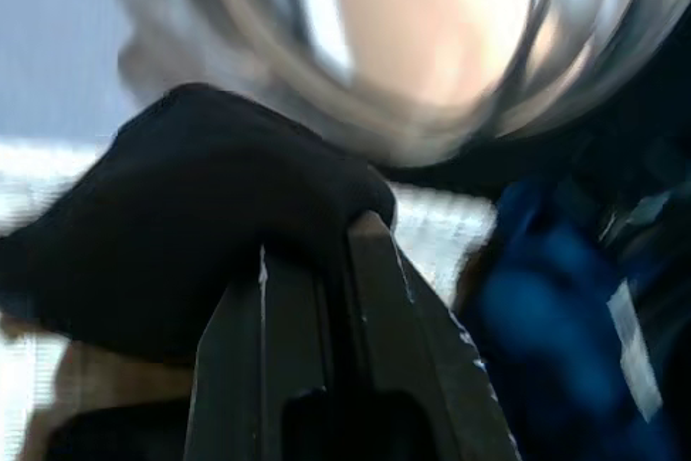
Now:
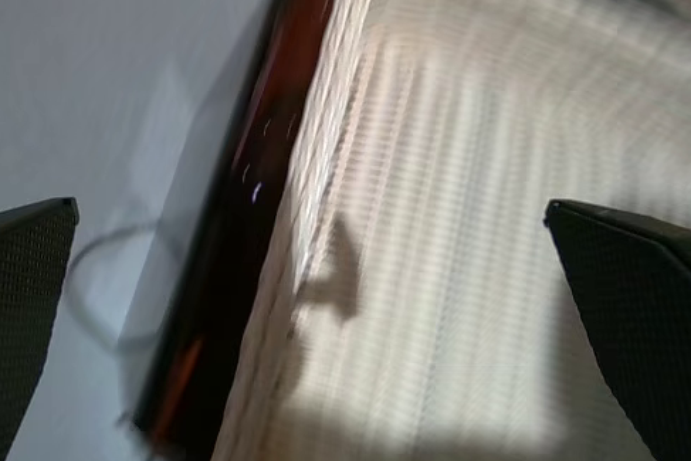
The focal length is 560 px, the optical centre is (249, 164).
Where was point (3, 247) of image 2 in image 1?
on the gripper
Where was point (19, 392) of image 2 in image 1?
on the gripper
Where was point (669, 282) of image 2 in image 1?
on the gripper
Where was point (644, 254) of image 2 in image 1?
on the gripper
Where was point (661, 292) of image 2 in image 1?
on the gripper
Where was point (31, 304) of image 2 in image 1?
on the gripper
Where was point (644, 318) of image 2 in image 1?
on the gripper
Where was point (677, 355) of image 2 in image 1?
on the gripper
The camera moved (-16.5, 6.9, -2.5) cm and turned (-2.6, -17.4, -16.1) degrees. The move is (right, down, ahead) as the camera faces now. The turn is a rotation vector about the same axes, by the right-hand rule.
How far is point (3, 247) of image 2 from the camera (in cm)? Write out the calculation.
Same point in image 1: it moves with the camera, so can't triangulate
Estimated depth ≈ 8.0 cm
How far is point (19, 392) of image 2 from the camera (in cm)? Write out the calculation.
Same point in image 1: it moves with the camera, so can't triangulate
Estimated depth ≈ 8.4 cm
